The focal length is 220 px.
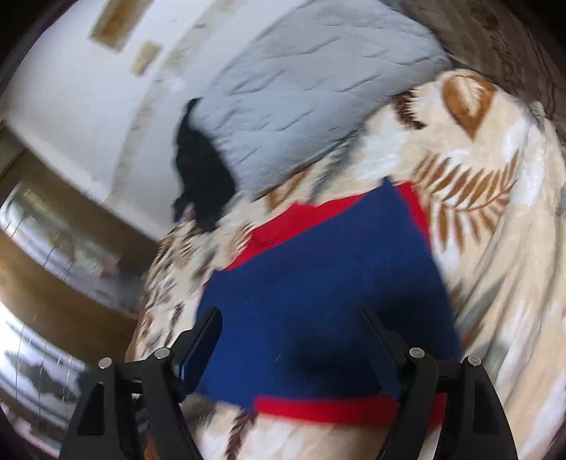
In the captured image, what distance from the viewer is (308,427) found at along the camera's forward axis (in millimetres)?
152

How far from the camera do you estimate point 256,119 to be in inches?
15.24

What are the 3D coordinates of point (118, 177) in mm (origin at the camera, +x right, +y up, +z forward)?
(-1076, 458, 1022)

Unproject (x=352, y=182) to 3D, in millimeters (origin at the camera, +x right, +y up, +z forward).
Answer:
(95, 97, 298)

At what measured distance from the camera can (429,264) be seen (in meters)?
0.15

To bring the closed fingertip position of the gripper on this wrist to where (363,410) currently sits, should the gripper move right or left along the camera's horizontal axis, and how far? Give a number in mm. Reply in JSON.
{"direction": "right", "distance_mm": 57}

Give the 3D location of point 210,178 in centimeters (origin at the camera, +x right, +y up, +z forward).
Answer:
(-23.1, 21.5, 60.4)

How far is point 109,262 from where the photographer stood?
1.04 m

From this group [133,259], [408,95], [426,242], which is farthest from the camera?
[133,259]

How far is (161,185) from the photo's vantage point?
107.5 centimetres

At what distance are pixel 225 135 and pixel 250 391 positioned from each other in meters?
0.50

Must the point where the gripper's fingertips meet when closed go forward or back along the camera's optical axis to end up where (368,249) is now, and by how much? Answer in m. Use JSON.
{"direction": "forward", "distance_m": 0.072}

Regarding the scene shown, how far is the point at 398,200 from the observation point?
20.3 centimetres

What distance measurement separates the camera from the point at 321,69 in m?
0.30

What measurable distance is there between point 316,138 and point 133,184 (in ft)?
4.15

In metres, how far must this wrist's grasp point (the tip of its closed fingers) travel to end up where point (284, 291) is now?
0.12

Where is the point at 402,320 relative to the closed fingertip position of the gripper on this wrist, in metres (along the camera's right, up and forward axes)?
(0.088, -0.019, 0.016)

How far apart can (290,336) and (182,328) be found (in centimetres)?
34.9

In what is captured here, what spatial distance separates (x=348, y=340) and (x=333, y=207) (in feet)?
0.56

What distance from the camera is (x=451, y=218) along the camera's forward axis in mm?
163

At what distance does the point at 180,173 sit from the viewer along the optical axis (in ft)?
2.39

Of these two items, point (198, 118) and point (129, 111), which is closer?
point (198, 118)

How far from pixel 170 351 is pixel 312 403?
5.74 inches

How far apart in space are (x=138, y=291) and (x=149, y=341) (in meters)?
0.80

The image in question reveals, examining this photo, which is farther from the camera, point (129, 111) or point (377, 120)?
point (129, 111)

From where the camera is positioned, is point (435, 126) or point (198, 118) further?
point (198, 118)

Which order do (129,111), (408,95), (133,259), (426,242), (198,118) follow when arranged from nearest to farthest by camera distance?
(426,242) → (408,95) → (198,118) → (129,111) → (133,259)
